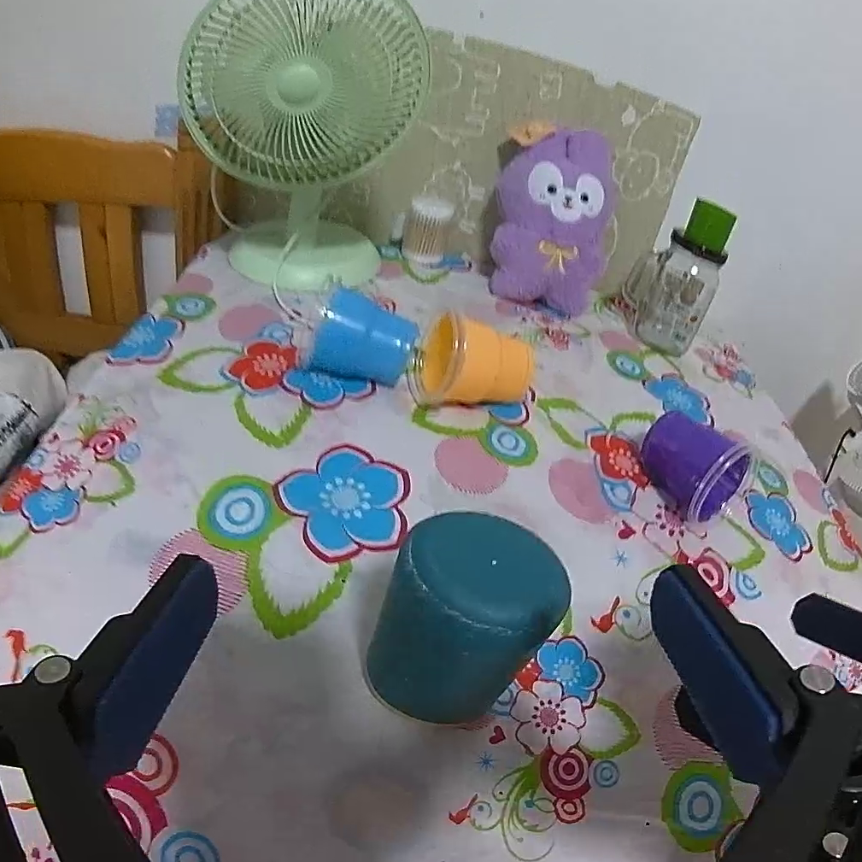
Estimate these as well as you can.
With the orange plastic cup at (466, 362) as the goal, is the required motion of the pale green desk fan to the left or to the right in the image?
right
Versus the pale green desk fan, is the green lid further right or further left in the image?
right
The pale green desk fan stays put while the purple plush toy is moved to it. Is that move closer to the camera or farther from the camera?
closer
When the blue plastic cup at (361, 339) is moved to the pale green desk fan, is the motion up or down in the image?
up
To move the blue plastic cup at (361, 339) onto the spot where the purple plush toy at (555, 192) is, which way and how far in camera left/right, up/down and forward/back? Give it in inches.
right by 7.6, up by 7.6 and forward by 6.1
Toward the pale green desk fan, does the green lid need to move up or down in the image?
up
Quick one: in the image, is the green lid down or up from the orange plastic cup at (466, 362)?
up
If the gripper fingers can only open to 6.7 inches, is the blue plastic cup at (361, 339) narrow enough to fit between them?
yes
